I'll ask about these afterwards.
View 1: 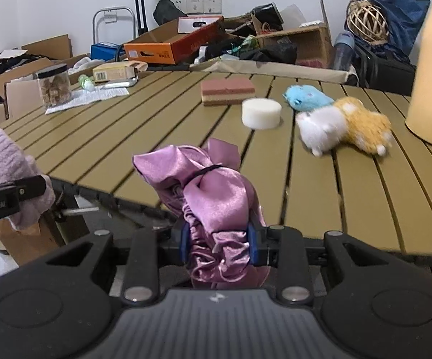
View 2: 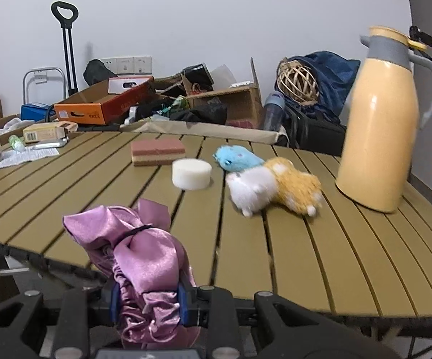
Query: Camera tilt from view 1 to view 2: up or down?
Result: up
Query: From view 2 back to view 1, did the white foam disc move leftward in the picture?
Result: no
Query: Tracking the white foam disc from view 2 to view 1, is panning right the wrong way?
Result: no
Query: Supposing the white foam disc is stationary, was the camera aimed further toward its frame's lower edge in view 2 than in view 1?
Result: no
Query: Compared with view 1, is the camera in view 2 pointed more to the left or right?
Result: right
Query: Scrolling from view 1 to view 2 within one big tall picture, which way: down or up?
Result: up
